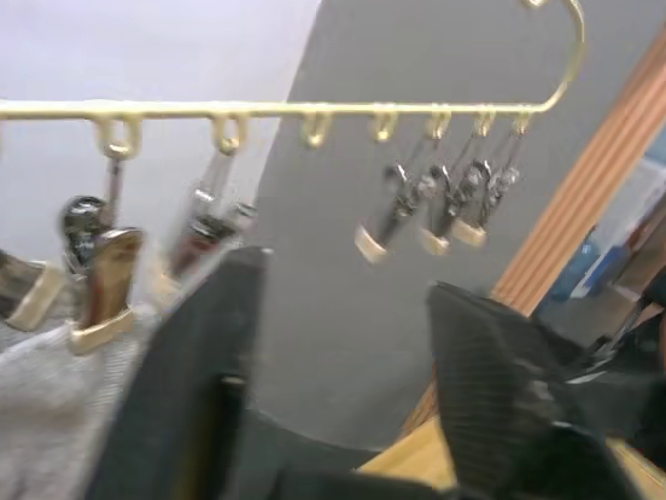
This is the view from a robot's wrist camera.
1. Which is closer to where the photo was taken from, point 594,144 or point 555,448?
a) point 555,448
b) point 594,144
a
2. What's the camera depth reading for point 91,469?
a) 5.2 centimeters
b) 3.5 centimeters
a
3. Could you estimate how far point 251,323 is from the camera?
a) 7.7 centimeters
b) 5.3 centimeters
a
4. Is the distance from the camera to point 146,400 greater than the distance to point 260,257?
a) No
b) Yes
a
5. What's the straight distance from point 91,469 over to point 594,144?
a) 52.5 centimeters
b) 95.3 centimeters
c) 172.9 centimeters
a
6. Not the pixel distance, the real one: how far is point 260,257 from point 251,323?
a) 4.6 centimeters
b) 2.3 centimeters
b
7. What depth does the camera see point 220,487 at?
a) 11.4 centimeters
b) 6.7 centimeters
b
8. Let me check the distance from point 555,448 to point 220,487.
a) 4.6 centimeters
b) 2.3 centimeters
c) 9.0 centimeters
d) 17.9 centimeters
a
